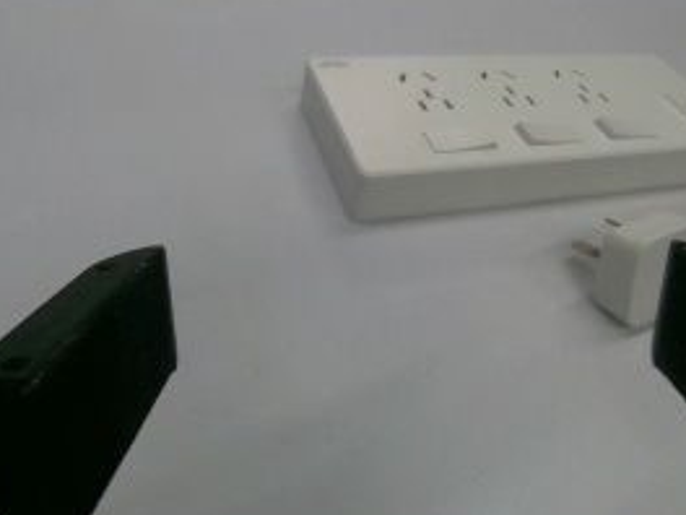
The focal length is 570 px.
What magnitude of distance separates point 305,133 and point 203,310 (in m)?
0.109

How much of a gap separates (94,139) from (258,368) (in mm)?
131

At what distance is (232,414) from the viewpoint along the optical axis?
0.540 feet

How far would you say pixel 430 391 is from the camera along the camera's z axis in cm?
17.8

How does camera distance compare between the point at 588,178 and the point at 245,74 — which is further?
the point at 245,74

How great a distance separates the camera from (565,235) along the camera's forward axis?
0.237m

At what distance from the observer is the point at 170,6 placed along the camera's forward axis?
1.081ft

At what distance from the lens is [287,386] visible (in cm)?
17.3

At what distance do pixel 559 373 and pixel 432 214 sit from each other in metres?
0.080

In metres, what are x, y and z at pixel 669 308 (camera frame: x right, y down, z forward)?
(0.054, 0.008, 0.093)

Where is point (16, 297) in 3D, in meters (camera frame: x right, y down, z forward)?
(-0.104, 0.013, 0.181)

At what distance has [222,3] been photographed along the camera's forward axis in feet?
1.118

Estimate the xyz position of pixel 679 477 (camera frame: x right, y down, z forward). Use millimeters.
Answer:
(101, 66, 169)

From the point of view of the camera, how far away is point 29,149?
0.752ft

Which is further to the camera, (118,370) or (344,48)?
(344,48)

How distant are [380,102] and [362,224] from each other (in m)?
0.057

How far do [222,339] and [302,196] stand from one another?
0.075 meters

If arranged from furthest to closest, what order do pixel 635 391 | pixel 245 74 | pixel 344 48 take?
pixel 344 48 → pixel 245 74 → pixel 635 391

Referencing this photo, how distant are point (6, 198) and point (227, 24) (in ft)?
0.558

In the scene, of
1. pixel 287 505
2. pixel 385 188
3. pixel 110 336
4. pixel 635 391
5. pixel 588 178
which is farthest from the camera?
pixel 588 178

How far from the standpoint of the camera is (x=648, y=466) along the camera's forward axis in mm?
170

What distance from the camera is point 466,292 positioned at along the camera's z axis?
0.208m

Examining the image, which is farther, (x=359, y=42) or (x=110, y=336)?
(x=359, y=42)
